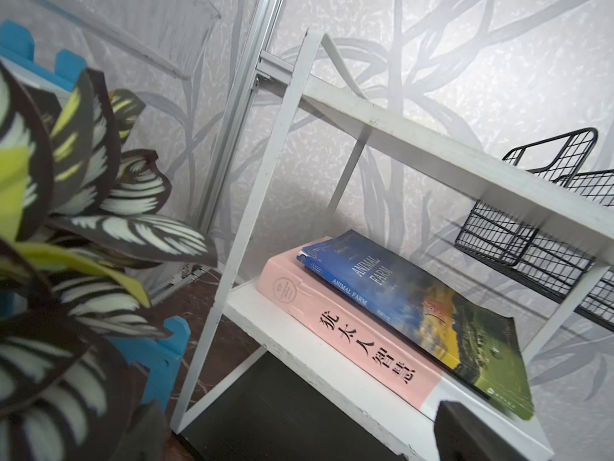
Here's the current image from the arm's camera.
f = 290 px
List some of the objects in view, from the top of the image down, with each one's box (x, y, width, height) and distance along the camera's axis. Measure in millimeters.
- blue Animal Farm book: [298, 230, 236, 190], 256 mm
- pink book: [257, 244, 185, 166], 240 mm

